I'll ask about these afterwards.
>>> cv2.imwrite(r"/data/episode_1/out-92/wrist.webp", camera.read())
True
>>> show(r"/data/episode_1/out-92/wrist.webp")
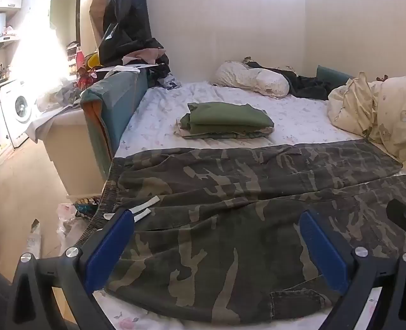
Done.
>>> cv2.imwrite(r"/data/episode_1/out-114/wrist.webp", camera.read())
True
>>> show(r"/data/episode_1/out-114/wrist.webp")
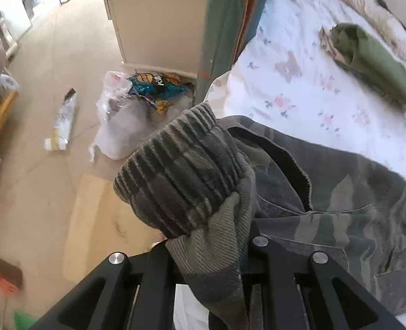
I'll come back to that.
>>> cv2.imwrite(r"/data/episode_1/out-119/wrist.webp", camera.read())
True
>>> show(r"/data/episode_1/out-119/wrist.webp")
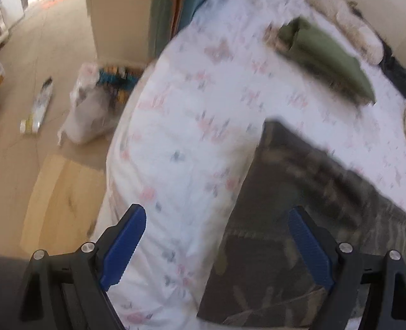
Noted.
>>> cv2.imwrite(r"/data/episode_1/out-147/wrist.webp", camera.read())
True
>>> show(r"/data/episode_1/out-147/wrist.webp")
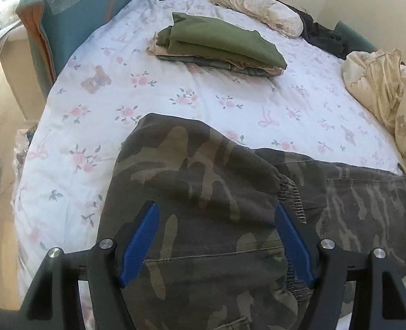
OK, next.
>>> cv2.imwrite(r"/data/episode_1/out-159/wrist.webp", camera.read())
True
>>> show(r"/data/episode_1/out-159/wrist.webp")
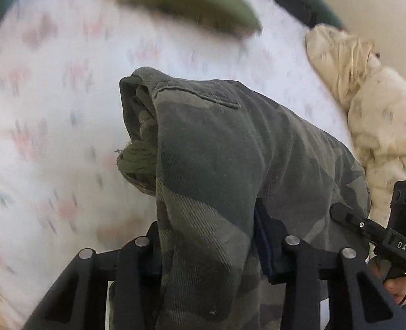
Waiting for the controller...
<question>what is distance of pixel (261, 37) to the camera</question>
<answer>0.451 meters, roughly.</answer>
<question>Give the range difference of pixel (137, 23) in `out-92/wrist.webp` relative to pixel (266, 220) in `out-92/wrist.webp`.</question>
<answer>Close to 0.672 meters.</answer>
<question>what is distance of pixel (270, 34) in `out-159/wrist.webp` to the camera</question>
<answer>Its depth is about 0.492 meters.</answer>
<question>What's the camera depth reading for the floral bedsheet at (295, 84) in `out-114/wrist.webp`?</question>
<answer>Estimated at 0.284 meters.</answer>
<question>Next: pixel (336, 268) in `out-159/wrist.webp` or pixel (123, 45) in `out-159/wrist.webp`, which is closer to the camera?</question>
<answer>Pixel (336, 268) in `out-159/wrist.webp` is in front.</answer>
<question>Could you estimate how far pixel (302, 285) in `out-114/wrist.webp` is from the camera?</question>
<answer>Pixel (302, 285) in `out-114/wrist.webp` sits about 0.062 meters away.</answer>
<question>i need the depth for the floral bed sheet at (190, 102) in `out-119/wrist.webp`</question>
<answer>Approximately 0.281 meters.</answer>
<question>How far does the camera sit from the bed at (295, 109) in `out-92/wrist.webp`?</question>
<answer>Maybe 0.941 meters.</answer>
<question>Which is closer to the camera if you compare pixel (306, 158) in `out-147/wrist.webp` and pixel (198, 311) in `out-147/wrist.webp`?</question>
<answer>Pixel (198, 311) in `out-147/wrist.webp` is in front.</answer>
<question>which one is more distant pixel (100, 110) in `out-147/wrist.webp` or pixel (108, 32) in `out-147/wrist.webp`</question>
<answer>Pixel (108, 32) in `out-147/wrist.webp` is further.</answer>
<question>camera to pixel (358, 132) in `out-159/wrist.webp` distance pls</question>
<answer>About 0.574 meters.</answer>
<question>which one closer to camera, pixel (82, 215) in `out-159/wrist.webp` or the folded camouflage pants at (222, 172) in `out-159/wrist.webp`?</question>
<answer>The folded camouflage pants at (222, 172) in `out-159/wrist.webp`, by the look of it.</answer>
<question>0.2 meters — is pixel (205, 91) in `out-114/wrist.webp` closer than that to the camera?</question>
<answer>no</answer>
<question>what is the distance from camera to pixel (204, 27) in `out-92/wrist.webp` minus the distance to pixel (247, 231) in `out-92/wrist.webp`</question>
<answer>Pixel (204, 27) in `out-92/wrist.webp` sits 1.004 meters further back.</answer>
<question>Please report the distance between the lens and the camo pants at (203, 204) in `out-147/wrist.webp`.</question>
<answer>It's 0.180 meters away.</answer>
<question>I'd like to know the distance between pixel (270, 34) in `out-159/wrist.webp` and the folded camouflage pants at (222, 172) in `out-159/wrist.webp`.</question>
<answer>approx 0.608 meters</answer>
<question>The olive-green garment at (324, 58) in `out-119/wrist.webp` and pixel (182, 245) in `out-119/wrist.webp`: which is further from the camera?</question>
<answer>The olive-green garment at (324, 58) in `out-119/wrist.webp`, I'd say.</answer>
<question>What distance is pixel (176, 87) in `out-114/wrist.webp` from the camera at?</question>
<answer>Its depth is about 0.618 meters.</answer>
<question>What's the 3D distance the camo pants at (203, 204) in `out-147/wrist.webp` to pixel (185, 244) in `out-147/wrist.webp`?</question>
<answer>They're about 0.041 meters apart.</answer>
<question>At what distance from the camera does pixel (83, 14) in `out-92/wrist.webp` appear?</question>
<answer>0.990 meters.</answer>
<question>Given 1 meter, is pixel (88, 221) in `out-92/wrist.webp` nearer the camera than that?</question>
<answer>yes</answer>
